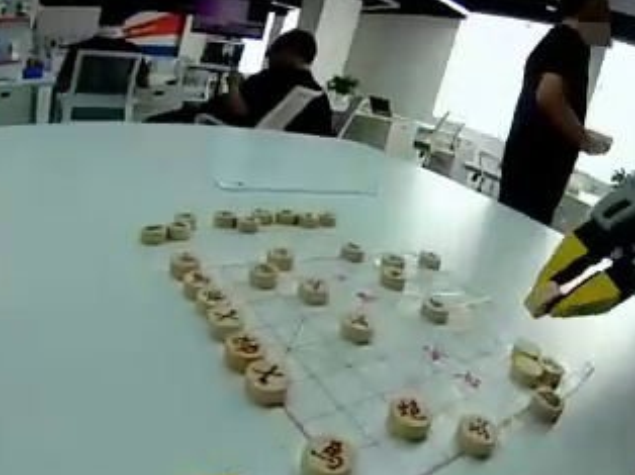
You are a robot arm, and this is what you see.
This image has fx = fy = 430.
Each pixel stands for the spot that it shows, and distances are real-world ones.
[INFO] the spot at pixel <447, 441> to the spot at pixel <512, 11> dist: 564 centimeters
[INFO] nearest pick (the spot at pixel <423, 152>, the spot at pixel <77, 352>): the spot at pixel <77, 352>
[INFO] which farther the spot at pixel <447, 441> vs the spot at pixel <512, 11>: the spot at pixel <512, 11>
